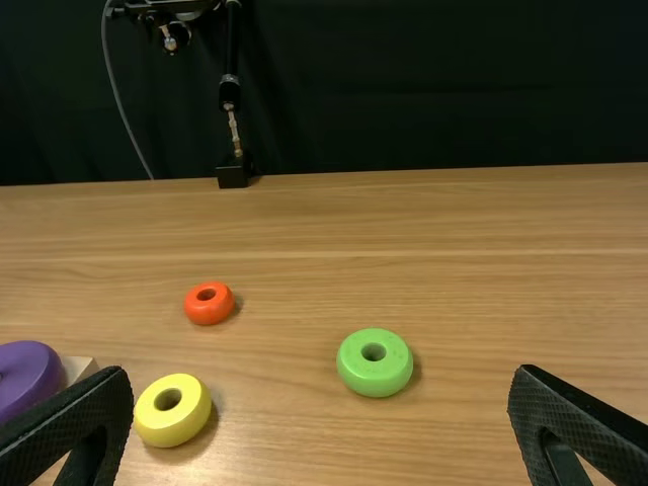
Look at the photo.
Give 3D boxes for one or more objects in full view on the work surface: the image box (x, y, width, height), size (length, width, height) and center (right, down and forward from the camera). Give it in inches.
- green ring: [337, 328, 76, 69], [1.9, 1.8, 0.8], [1.4, 3.4, 10.8] in

